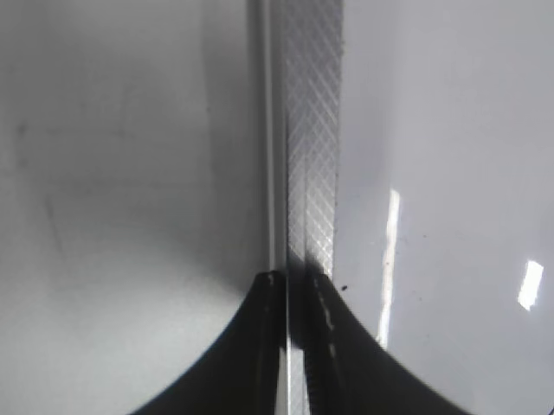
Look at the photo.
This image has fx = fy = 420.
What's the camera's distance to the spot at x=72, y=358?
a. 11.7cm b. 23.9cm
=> a
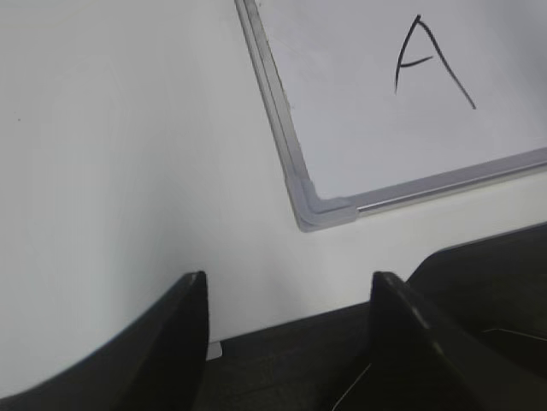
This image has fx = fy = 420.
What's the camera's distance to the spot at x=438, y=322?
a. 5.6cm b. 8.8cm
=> b
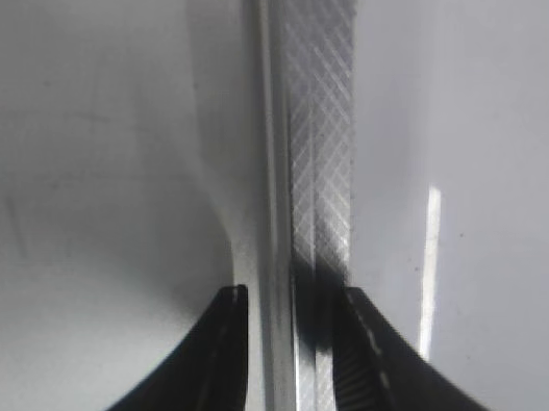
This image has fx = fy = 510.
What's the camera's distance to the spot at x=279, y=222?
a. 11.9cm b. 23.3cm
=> a
